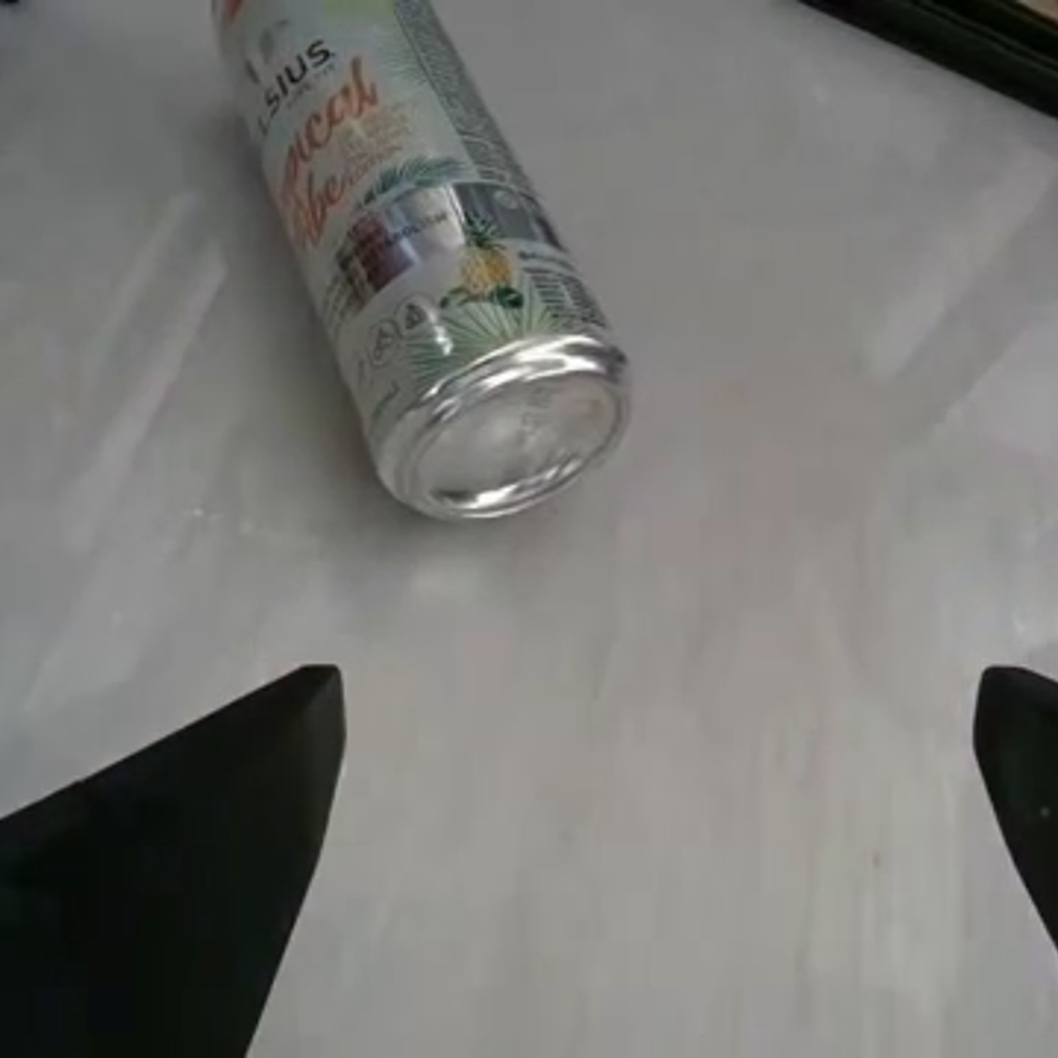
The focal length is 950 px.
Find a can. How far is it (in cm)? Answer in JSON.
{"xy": [451, 295], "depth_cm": 18.2}
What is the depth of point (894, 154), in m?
0.403
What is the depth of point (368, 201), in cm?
19.2
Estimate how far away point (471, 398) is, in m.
0.179
